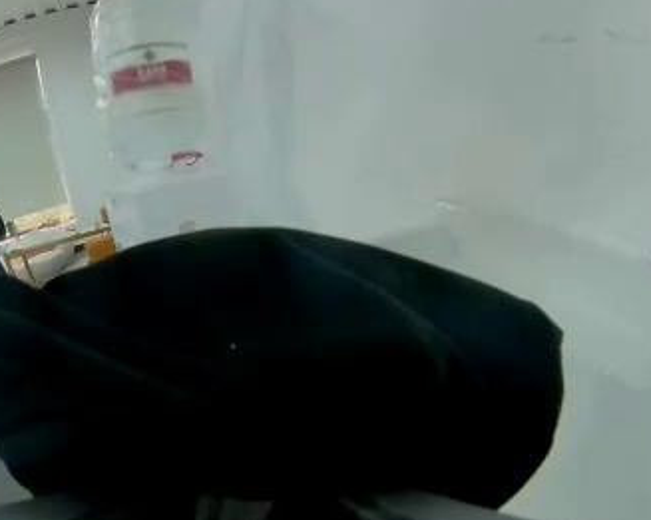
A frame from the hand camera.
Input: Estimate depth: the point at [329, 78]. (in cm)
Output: 56 cm
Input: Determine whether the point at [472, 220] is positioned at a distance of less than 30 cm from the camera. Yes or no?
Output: no
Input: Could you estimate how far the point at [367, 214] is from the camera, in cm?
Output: 57 cm
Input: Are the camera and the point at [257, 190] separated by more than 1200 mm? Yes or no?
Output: no
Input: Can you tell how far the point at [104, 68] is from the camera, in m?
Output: 0.55 m
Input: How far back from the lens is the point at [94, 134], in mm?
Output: 2735 mm
